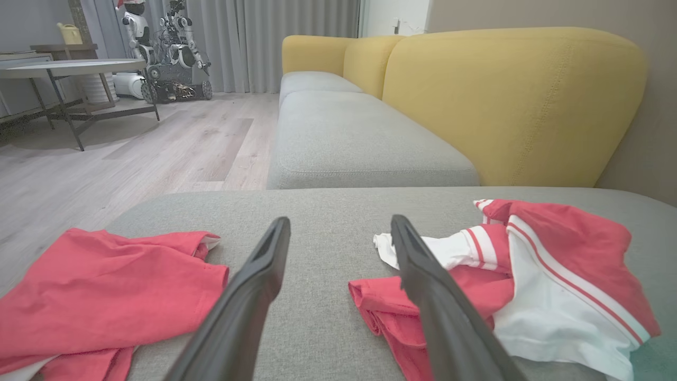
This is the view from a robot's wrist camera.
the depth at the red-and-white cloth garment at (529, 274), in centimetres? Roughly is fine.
22 cm

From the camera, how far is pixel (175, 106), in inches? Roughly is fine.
100 in

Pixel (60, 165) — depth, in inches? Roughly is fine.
51 in

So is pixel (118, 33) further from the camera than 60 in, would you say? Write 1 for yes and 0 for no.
1

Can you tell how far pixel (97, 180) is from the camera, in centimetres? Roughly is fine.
118 cm

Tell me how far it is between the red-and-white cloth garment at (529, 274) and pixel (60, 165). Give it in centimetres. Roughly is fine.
197 cm

